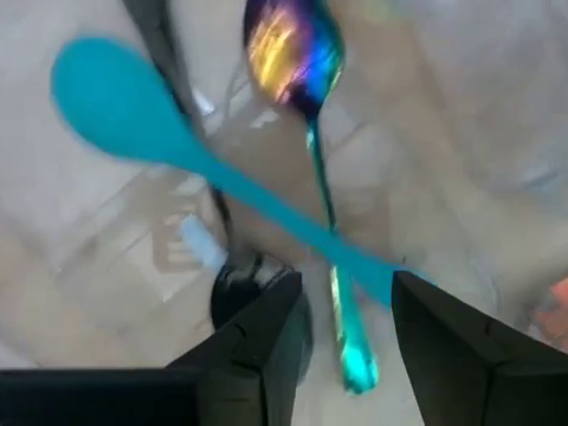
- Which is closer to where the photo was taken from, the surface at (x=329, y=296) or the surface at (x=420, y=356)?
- It looks like the surface at (x=420, y=356) is nearer.
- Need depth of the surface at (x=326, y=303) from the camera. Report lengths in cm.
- The surface at (x=326, y=303) sits about 16.0cm away.
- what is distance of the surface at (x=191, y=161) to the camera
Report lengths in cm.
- Roughly 14.3cm.
